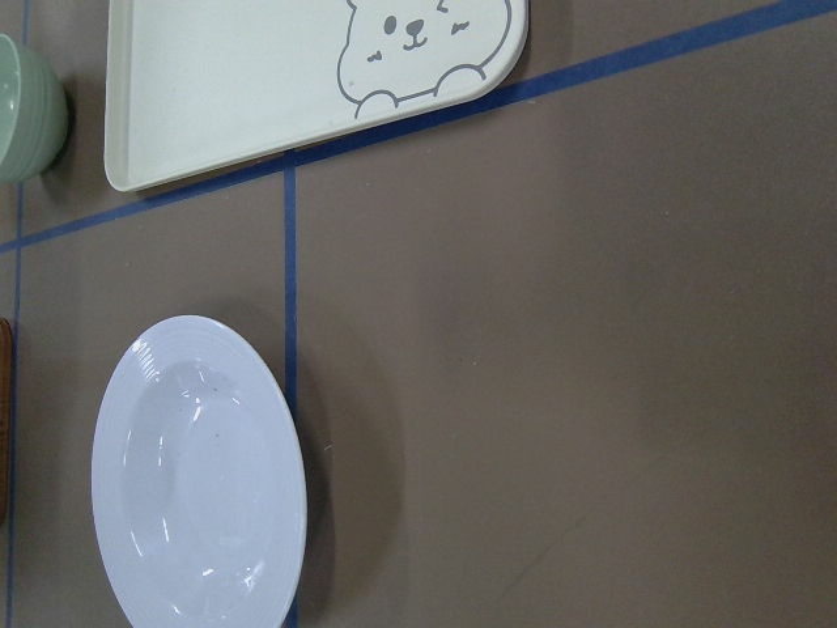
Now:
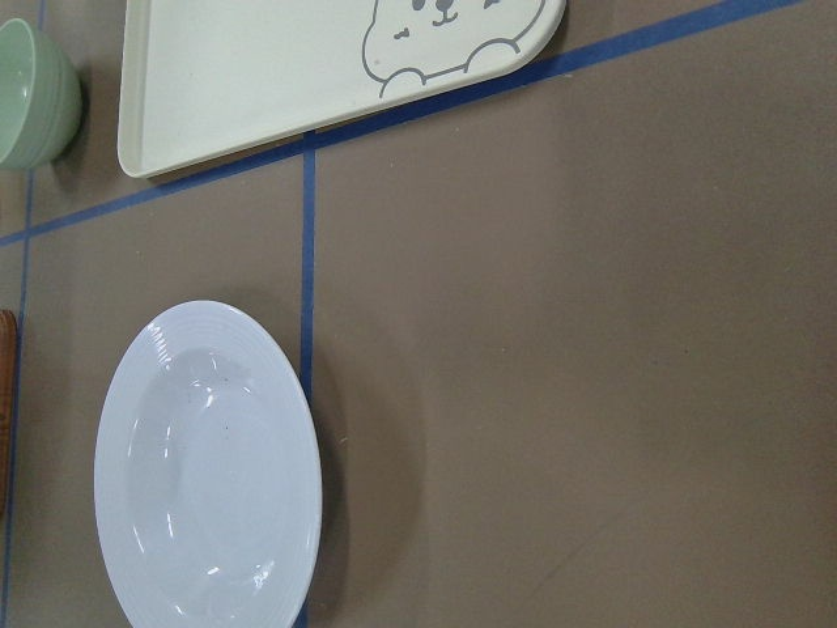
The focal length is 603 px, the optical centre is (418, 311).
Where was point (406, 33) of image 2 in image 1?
[378, 56]
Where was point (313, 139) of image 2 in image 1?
[293, 157]
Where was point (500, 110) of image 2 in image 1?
[468, 133]
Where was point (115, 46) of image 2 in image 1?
[99, 59]
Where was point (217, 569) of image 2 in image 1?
[212, 571]
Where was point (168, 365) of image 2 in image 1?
[157, 378]
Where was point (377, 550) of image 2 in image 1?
[361, 551]
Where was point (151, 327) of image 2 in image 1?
[139, 342]
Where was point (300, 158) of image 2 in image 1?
[280, 176]
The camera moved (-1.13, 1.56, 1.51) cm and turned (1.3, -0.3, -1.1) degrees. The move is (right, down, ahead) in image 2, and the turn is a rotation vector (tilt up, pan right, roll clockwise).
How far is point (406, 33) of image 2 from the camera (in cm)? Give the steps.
Same point in image 1: (378, 56)
Lens distortion: small
Without the rotation = (378, 56) rotated by (-1.3, 0.3, 1.1) degrees = (386, 71)
Shift in y = 71 - 33 = 38 px
Pixels from centre = 71 - 311 = -240 px
Depth = (focal length · move down - pixels from centre · move ahead) / shift = (603 · 1.56 - (-240) · 1.51) / 38 = (940.68 - (-362.4)) / 38 = 1303.08 / 38 = 34.3 cm
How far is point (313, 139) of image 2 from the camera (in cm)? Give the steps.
Same point in image 1: (293, 157)
Lens distortion: small
Without the rotation = (293, 157) rotated by (-1.3, 0.3, 1.1) degrees = (300, 169)
Shift in y = 169 - 139 = 30 px
Pixels from centre = 169 - 311 = -142 px
Depth = (focal length · move down - pixels from centre · move ahead) / shift = (603 · 1.56 - (-142) · 1.51) / 30 = (940.68 - (-214.42)) / 30 = 1155.1 / 30 = 38.5 cm
